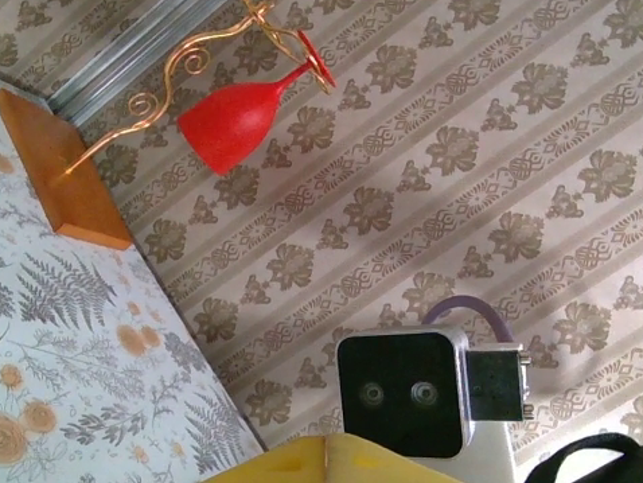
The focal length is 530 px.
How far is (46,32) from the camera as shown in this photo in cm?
70.3

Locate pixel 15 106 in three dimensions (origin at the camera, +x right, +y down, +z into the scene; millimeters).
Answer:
(-388, -170, 664)

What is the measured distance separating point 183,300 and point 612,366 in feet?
1.943

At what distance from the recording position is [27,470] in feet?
1.187

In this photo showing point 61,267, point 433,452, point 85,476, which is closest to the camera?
point 433,452

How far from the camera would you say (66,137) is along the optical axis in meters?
0.738

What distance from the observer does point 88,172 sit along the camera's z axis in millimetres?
724

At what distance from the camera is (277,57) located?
782 millimetres

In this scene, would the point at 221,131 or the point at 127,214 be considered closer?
the point at 221,131

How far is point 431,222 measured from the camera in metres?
0.724

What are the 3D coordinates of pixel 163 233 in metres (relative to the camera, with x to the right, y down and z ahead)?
(-0.239, -0.012, 0.794)

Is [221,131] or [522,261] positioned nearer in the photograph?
[221,131]

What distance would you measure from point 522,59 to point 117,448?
67.5 centimetres

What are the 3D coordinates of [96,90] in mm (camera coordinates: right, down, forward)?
(-338, -225, 791)

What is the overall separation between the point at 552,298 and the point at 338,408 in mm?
322

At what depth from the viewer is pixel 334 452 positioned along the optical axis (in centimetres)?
8.0

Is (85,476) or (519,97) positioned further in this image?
(519,97)

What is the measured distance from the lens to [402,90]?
745 mm

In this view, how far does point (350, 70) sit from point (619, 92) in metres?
0.354

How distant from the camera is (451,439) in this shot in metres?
0.150

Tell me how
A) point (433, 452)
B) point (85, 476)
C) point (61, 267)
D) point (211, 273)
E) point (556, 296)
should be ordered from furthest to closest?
point (211, 273)
point (556, 296)
point (61, 267)
point (85, 476)
point (433, 452)

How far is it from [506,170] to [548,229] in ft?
0.312

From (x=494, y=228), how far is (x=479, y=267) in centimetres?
5.5
